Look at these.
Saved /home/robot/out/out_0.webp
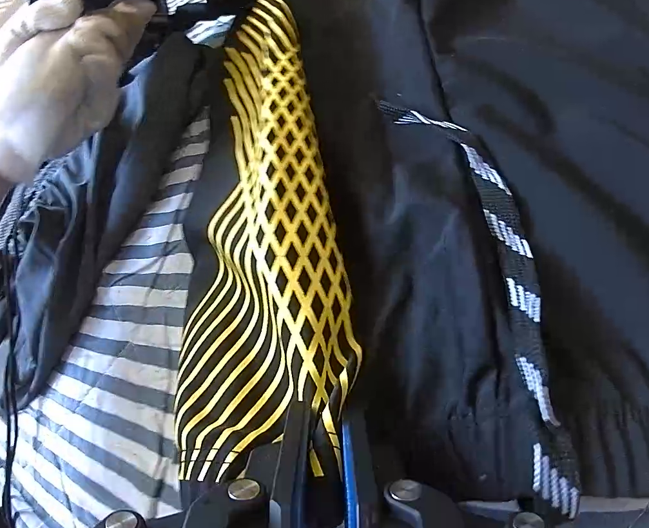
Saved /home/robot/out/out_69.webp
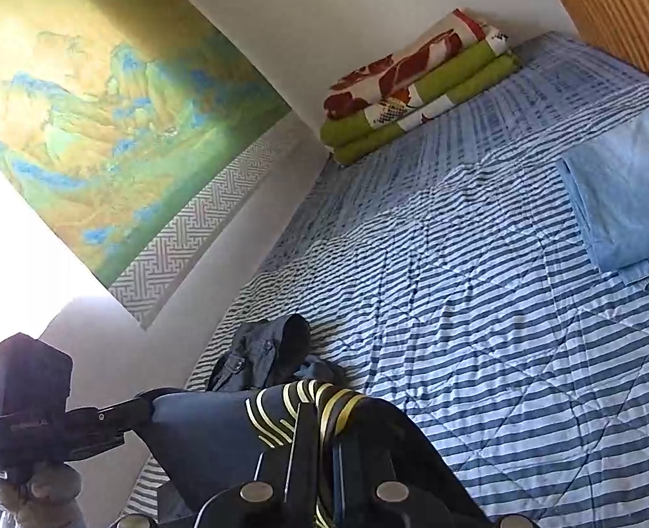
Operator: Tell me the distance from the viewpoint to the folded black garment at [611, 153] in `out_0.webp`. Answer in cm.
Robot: 13.1 cm
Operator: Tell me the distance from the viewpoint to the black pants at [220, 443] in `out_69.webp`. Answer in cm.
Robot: 16.1 cm
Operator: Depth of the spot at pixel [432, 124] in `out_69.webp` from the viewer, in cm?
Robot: 134.3 cm
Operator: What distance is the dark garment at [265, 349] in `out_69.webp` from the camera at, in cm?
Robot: 70.7 cm
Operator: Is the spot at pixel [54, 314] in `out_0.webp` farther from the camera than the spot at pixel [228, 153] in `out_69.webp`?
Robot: nope
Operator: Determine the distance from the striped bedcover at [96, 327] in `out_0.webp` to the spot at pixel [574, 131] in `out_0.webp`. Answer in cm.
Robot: 28.3 cm
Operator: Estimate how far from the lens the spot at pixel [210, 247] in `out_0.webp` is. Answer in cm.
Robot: 19.1 cm
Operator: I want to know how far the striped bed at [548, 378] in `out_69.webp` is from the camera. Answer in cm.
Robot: 34.3 cm
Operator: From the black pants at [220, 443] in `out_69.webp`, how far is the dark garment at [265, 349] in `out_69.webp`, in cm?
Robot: 55.4 cm
